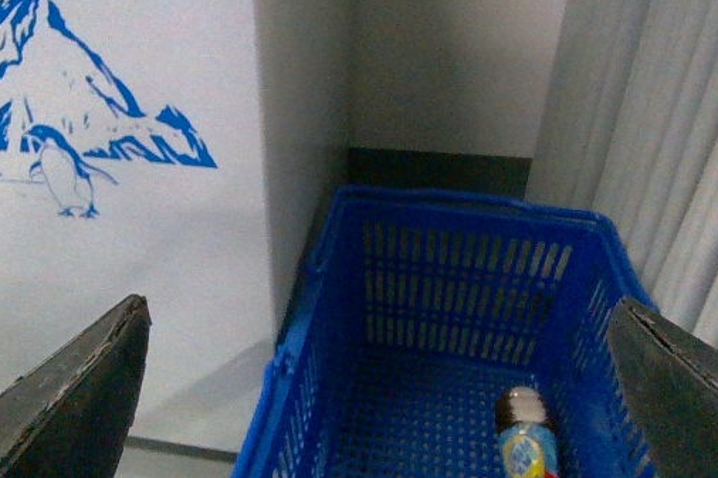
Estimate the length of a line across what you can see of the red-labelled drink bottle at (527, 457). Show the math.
Real size ≈ 5.7 cm
Edge pixels: (503, 461), (556, 454)
Size in pixels = √((556 − 503)² + (461 − 454)²) = 53 px
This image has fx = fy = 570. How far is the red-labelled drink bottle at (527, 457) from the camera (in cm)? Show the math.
Distance from the camera = focal length × real size ÷ size in pixels = 570 × 5.7 ÷ 53 = 61.3 cm
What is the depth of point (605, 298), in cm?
50.8
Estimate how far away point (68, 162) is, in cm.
40.2
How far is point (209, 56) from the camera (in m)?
0.35
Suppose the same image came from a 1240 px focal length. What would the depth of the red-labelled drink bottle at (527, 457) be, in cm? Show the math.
Distance from the camera = focal length × real size ÷ size in pixels = 1240 × 5.7 ÷ 53 = 133.4 cm
